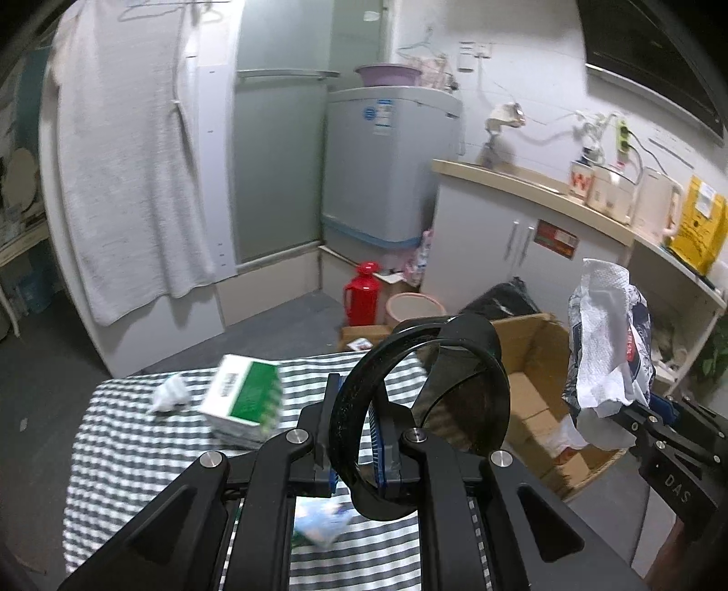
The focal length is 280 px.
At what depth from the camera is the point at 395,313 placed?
106.3 cm

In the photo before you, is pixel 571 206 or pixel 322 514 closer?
pixel 322 514

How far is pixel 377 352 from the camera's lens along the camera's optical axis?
0.08m

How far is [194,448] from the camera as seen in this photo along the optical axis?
0.29m

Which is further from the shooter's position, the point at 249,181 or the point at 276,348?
the point at 276,348

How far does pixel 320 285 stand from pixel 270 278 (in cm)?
32.3

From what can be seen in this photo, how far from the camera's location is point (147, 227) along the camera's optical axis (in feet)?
2.44

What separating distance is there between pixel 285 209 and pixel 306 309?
1.669ft

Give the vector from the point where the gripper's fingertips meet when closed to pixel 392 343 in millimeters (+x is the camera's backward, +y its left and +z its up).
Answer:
(52, -11, 26)

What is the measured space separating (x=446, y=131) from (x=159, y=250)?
3.938ft

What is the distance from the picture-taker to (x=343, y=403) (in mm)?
78

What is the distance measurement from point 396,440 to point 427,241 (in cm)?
104.9

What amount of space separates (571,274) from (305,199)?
1.15m

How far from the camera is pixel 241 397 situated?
28.3 cm

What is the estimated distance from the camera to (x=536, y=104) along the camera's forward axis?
75.3 cm

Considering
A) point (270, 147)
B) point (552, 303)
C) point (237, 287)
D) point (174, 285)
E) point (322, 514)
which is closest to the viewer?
point (322, 514)

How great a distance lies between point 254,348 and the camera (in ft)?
3.81

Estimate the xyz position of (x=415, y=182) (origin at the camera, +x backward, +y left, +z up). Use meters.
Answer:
(-0.958, -0.232, 0.488)

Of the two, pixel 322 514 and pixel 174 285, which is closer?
pixel 322 514

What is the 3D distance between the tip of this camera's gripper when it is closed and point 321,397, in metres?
0.26

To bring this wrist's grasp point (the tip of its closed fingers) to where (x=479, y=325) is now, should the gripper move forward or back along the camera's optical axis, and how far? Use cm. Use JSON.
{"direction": "back", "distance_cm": 4.6}

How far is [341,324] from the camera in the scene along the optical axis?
1331 millimetres

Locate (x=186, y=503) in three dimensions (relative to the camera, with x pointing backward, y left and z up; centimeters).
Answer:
(-4.7, 4.0, -4.6)

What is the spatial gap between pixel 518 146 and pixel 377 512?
1362 mm

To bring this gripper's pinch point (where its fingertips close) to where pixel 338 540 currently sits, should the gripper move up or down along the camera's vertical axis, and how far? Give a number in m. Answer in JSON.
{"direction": "down", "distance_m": 0.204}

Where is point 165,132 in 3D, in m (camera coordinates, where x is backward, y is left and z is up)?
(-0.612, 0.608, 0.582)

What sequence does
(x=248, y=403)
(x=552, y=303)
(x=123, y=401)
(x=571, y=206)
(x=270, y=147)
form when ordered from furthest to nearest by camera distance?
1. (x=270, y=147)
2. (x=552, y=303)
3. (x=571, y=206)
4. (x=123, y=401)
5. (x=248, y=403)
